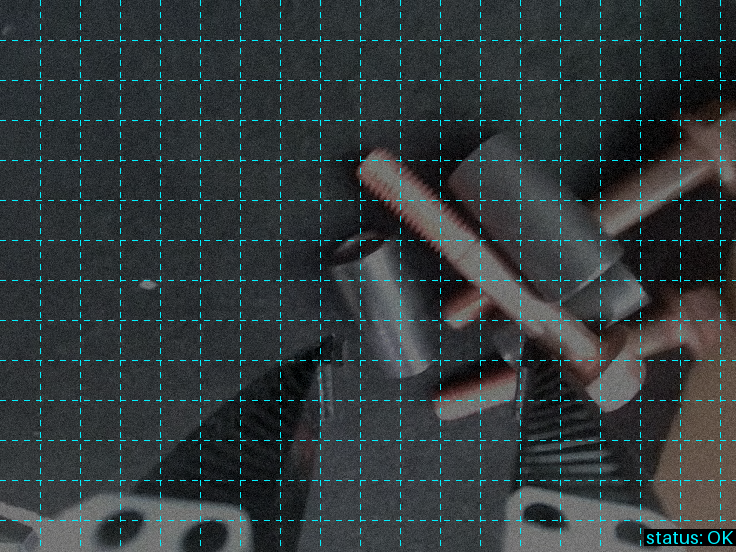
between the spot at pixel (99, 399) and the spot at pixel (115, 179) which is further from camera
That would be the spot at pixel (99, 399).
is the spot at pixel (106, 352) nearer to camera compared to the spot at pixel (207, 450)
no
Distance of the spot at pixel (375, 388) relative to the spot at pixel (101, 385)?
8.2 cm
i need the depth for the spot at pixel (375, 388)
Somewhere near 15.8 cm.
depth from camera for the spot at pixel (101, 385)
It's 15.8 cm away.
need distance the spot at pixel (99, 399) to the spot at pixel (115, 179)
I get 7.3 cm.
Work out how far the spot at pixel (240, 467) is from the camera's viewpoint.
Estimated at 8.9 cm.
